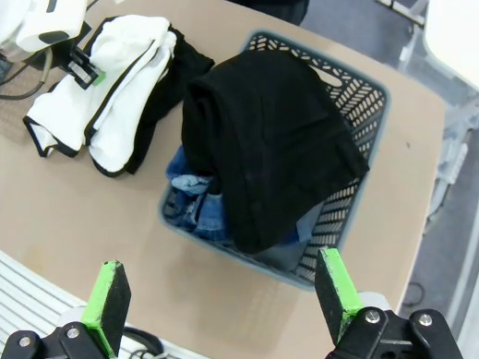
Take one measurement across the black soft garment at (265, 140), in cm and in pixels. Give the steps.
Actual size ≈ 19.8 cm
Opposite edges: (220, 65), (307, 211)
Size in pixels = √((307 - 220)² + (211 - 65)²) = 170 px
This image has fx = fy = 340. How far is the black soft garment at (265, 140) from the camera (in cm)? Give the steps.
Distance = focal length × actual size / size in pixels = 340 × 19.8 / 170 = 39.6 cm
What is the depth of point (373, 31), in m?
1.67
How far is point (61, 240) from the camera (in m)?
0.49
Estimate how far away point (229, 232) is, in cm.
37.7
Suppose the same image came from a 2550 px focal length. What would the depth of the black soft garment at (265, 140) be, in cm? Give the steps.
Distance = focal length × actual size / size in pixels = 2550 × 19.8 / 170 = 297.0 cm
